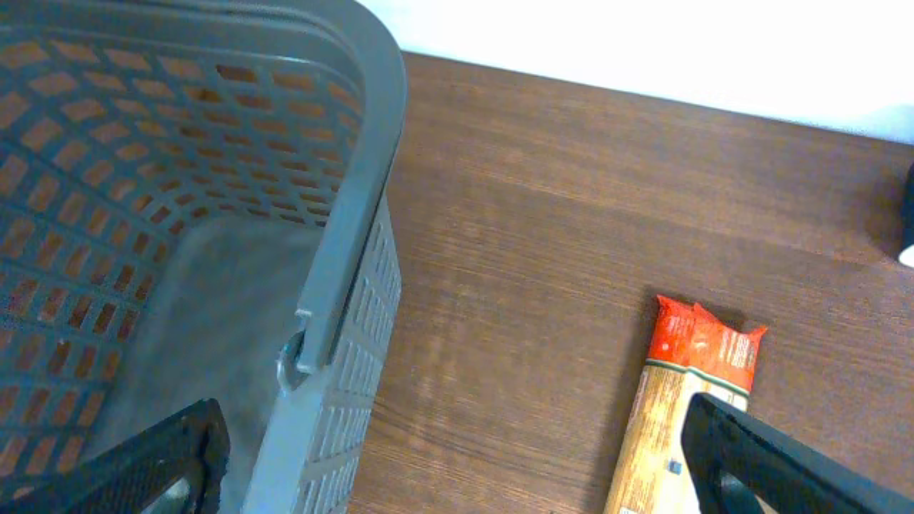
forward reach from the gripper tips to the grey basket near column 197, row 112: 25.4 cm.
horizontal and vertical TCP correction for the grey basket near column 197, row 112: 17.9 cm left / 2.4 cm up.
